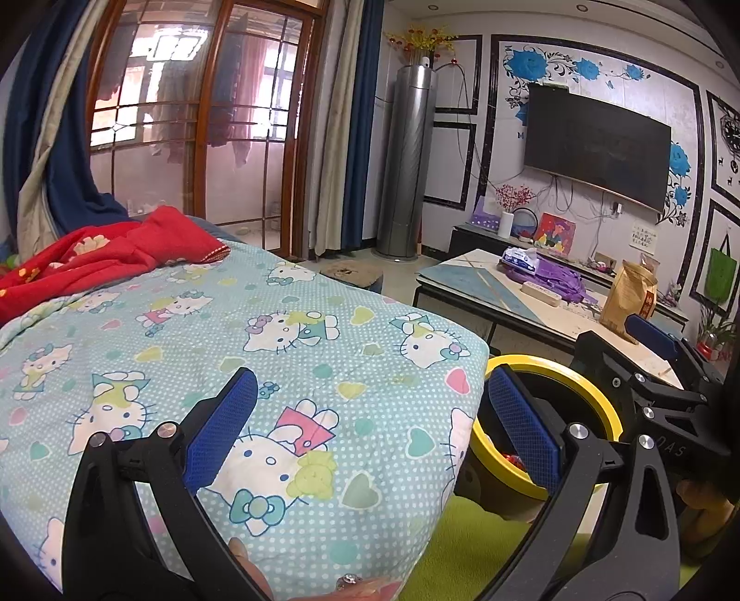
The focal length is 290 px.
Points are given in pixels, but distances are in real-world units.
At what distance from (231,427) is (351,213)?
2294mm

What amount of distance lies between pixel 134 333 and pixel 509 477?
0.479m

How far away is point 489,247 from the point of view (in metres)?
1.899

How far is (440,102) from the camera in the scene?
2.174 m

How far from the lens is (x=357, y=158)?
206.8 centimetres

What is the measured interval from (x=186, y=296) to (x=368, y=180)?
2.288m

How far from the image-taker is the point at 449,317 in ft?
3.139

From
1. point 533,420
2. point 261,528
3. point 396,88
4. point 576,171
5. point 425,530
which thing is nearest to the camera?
point 533,420

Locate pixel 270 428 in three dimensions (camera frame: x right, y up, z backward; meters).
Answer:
(-0.080, -0.109, -0.203)

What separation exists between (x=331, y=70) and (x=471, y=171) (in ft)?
4.799

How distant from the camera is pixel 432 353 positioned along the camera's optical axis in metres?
0.327

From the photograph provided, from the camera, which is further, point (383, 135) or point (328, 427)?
point (383, 135)

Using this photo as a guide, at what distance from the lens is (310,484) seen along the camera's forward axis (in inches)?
6.39

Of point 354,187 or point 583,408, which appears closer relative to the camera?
point 583,408

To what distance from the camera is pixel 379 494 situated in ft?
0.527

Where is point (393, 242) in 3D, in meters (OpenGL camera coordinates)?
(0.216, 0.466, -2.519)

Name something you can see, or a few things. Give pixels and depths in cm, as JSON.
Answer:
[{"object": "Hello Kitty bedspread", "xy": [231, 333], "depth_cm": 31.9}]

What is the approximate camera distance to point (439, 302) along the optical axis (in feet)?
3.163
